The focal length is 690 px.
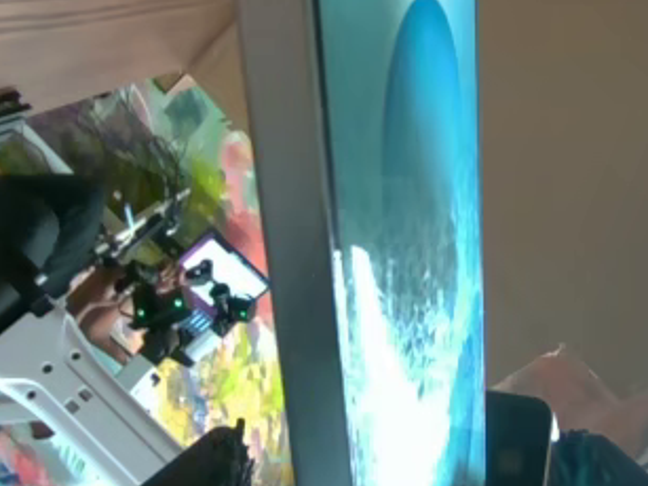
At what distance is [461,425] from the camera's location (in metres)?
0.126

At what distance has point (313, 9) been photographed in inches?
2.28

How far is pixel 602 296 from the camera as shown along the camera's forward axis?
93.1cm

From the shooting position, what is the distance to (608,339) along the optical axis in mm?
952

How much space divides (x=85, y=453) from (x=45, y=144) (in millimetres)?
1926

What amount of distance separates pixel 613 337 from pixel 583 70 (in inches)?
15.25

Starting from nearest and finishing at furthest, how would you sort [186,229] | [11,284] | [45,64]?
[11,284] → [45,64] → [186,229]

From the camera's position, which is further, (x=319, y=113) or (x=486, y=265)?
(x=486, y=265)

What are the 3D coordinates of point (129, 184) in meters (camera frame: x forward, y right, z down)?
(2.416, -0.646, -0.199)

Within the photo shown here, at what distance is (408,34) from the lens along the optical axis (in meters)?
0.082

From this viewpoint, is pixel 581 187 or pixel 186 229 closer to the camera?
pixel 581 187

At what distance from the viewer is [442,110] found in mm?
99

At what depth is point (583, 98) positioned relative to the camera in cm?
83.5

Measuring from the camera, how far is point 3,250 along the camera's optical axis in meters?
0.512

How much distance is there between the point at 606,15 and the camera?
79.2 cm

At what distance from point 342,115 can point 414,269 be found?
0.106 ft

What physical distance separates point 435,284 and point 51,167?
225.1 centimetres

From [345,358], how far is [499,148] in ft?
2.838

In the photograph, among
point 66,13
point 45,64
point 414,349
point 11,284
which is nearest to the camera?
point 414,349

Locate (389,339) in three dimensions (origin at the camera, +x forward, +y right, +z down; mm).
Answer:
(82, 8, 11)

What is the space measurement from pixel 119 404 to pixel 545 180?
2.051 feet

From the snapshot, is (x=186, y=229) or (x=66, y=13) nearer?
(x=66, y=13)

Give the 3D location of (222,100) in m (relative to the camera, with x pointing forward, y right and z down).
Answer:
(0.981, -0.139, -0.200)
